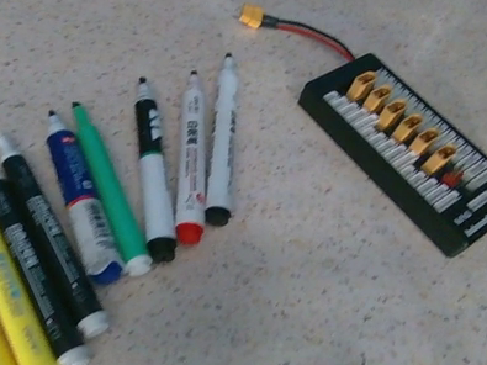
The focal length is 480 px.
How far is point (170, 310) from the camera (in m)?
0.254
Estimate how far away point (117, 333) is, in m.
0.245
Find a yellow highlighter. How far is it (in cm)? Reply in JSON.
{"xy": [22, 329], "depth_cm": 22.6}
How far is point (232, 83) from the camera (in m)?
0.321
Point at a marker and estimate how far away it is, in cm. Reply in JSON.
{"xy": [63, 268], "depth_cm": 24.2}
